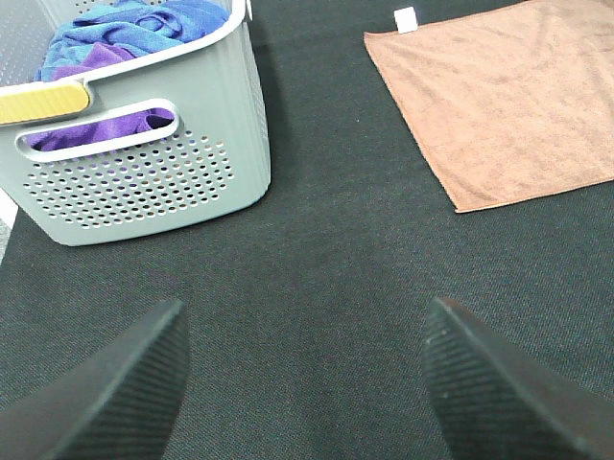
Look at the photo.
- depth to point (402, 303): 39.8cm
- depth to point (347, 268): 42.7cm
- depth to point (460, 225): 44.2cm
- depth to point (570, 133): 50.1cm
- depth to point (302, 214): 47.4cm
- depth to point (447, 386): 10.6cm
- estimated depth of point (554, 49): 59.6cm
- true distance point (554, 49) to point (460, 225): 31.2cm
